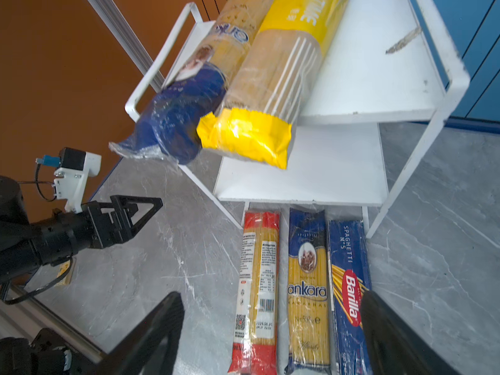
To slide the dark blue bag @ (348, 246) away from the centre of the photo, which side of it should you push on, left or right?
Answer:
Left
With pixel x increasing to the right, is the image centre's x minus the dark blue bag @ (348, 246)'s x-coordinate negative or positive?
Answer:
Negative
